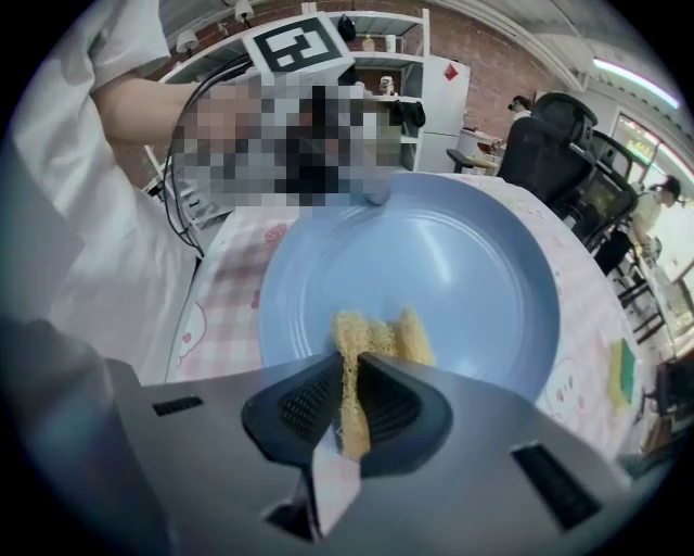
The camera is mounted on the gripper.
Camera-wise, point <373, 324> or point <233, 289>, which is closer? point <373, 324>
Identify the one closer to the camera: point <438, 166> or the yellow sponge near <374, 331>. the yellow sponge near <374, 331>
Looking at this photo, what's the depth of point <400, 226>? 17.2 cm
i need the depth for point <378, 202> 17.1 cm
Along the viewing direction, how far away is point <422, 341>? 10.9 cm
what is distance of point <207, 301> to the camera 16.2 cm
